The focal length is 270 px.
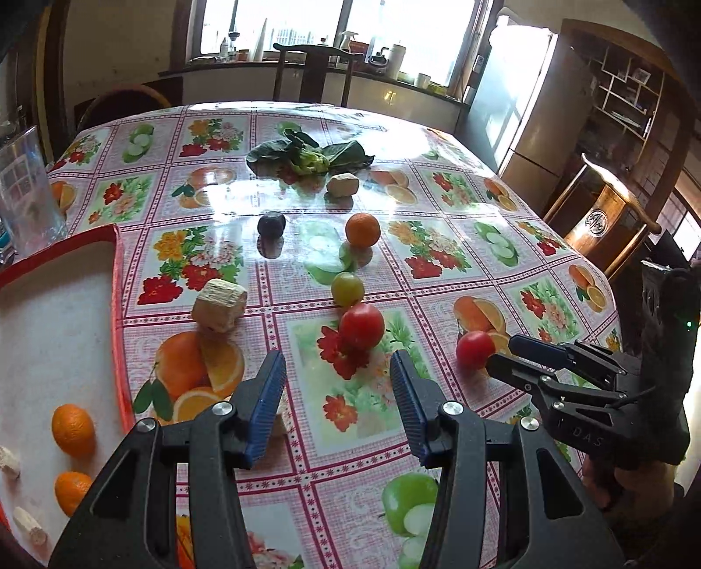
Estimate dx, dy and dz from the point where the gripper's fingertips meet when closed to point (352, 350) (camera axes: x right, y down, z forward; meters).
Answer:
(0.012, 0.011, 0.060)

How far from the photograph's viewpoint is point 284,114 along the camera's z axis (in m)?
0.40

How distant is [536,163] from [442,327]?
5.119 ft

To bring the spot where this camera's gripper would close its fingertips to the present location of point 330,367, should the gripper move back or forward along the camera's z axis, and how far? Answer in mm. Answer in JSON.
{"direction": "forward", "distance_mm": 48}

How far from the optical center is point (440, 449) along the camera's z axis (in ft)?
0.20

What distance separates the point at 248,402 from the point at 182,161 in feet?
1.17

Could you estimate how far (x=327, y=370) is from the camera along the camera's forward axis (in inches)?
6.97

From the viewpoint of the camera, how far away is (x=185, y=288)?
0.20 m

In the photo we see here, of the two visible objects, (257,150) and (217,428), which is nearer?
(217,428)

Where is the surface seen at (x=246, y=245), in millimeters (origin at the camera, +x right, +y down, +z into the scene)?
(-83, -38, 238)

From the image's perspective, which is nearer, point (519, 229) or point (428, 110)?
point (519, 229)

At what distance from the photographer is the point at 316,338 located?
7.54 inches

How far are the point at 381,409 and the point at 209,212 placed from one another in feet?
0.82

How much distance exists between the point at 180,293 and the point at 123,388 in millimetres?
93

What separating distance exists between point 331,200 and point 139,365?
0.26 meters

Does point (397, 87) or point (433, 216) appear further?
point (397, 87)

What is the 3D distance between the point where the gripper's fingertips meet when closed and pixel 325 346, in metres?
0.06

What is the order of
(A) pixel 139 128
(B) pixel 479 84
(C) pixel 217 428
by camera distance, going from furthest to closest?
(B) pixel 479 84 > (A) pixel 139 128 > (C) pixel 217 428

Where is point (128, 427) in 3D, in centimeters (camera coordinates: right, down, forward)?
(-11.4, 7.7, 9.9)

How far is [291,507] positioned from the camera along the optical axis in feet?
0.37

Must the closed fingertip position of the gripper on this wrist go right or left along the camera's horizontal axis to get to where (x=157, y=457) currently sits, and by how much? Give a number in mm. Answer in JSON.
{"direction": "left", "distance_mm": 51}

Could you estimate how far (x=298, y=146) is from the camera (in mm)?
336

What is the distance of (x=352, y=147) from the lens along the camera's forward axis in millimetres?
357

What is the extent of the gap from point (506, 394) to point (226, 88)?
5.467ft

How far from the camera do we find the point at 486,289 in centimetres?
26.5

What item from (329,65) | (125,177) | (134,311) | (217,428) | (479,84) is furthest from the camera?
(479,84)

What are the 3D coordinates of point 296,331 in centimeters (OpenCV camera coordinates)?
(-2.9, 3.2, 19.3)
